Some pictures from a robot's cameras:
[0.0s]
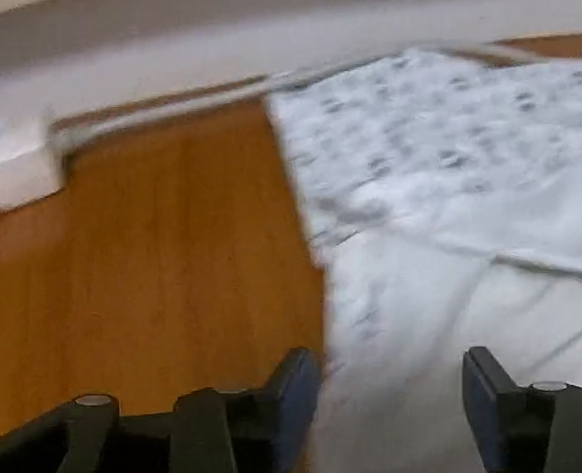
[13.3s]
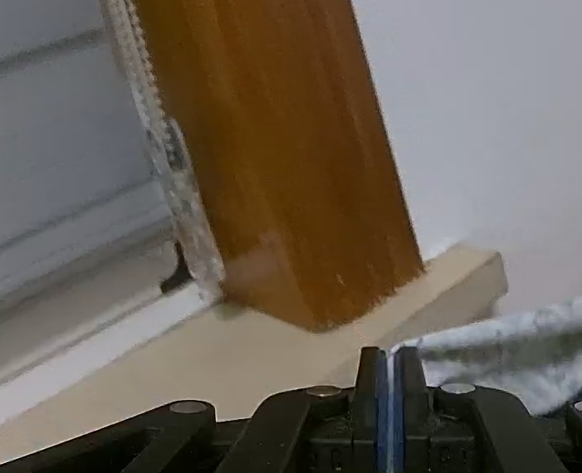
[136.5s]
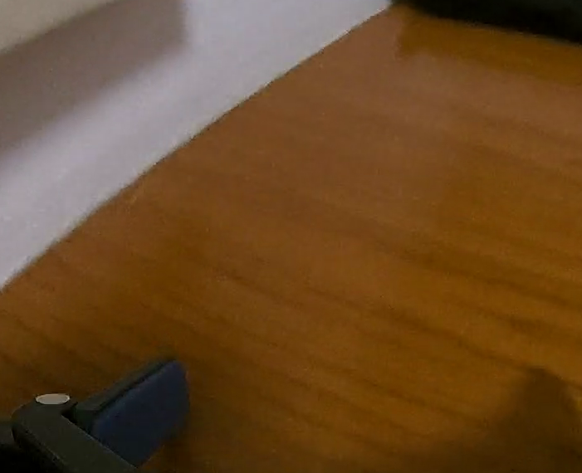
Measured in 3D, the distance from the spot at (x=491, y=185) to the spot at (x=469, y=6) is 18.4 centimetres.
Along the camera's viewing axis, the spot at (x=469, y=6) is 36.9 centimetres out.
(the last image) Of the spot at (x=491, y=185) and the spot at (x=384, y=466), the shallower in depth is the spot at (x=384, y=466).
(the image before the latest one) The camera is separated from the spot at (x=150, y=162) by 33.5 centimetres.
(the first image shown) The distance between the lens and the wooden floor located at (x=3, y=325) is 23.5 centimetres.
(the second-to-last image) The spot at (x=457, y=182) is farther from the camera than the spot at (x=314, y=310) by 5.7 centimetres.
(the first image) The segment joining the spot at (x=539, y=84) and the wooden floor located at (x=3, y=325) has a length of 28.8 centimetres.
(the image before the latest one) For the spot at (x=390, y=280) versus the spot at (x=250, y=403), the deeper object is the spot at (x=390, y=280).
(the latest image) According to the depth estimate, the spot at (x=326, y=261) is 20.5 centimetres from the camera.
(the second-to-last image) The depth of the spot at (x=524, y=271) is 42.0 centimetres.
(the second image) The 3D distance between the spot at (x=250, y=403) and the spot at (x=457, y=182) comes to 19.1 centimetres.
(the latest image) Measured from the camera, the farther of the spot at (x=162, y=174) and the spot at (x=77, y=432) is the spot at (x=162, y=174).
